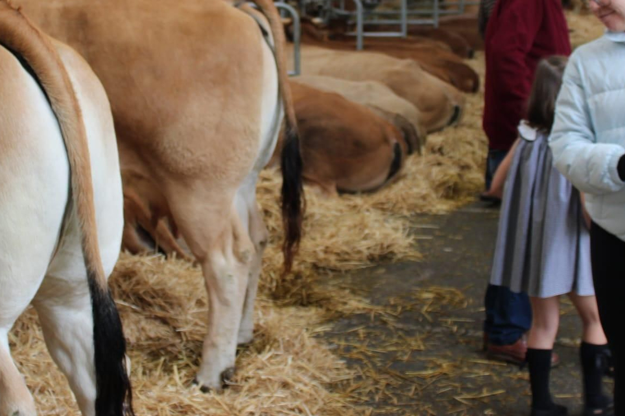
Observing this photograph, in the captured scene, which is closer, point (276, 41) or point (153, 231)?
point (276, 41)

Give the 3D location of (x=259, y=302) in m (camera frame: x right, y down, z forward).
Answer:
(-0.26, 0.47, 4.89)

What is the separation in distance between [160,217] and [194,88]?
1.46 m

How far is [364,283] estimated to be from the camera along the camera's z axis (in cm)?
534

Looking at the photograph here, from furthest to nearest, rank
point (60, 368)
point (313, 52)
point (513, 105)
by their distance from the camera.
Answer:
point (313, 52)
point (513, 105)
point (60, 368)

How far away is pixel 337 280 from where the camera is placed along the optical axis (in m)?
5.38

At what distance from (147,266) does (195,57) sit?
1.44m

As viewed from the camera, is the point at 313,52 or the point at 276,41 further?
the point at 313,52

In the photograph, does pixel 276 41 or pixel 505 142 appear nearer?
pixel 276 41

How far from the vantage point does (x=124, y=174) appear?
4.07 m

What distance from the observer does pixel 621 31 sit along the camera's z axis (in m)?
2.78

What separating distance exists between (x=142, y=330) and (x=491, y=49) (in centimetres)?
215

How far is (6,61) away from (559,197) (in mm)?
2114

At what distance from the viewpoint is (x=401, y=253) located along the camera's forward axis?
5.84 meters

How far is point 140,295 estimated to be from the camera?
4.62 m

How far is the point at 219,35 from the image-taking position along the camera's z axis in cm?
390

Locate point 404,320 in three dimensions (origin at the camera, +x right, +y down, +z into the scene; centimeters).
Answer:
(44, 54, 481)

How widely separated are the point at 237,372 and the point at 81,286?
1.54 meters

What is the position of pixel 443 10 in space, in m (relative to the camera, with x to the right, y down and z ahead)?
(2.10, -3.17, 15.69)

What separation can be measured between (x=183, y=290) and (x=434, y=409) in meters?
1.46

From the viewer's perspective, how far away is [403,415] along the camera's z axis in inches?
150

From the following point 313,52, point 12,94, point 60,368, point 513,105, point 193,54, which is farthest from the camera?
point 313,52

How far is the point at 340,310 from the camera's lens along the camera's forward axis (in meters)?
4.89
